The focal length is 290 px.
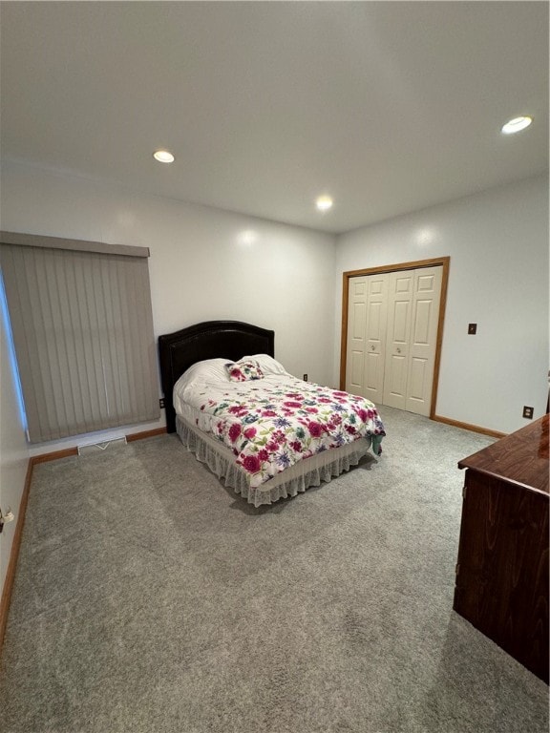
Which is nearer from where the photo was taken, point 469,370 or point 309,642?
point 309,642

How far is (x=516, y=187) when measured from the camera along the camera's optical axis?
2.80m

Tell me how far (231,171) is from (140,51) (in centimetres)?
120

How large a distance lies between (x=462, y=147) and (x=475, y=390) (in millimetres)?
2332

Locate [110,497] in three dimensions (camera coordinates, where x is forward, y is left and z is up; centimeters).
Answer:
(219, 123, -98)

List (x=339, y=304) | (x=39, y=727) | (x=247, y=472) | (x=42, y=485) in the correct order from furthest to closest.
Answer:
(x=339, y=304) → (x=42, y=485) → (x=247, y=472) → (x=39, y=727)

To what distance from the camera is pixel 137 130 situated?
1.98m

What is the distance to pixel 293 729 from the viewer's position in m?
0.96

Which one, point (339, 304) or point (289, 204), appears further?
point (339, 304)

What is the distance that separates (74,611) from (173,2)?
2651 millimetres

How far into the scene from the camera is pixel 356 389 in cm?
470

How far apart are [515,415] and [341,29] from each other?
3379mm

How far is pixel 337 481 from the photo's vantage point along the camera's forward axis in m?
2.39

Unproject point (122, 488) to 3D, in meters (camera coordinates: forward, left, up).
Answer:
(2.30, 1.20, -0.96)

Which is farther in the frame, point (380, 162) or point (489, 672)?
point (380, 162)

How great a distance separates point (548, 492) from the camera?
1004 mm

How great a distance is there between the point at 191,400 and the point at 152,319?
1.05 m

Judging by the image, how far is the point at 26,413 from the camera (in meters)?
2.58

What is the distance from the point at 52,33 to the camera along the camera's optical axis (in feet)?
4.30

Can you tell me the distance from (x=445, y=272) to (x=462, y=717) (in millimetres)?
3540

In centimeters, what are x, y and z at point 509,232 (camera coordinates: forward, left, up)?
(288, -230, 132)

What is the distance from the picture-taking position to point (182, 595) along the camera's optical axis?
1.42m

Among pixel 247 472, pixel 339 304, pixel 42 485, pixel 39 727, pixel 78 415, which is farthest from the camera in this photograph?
pixel 339 304
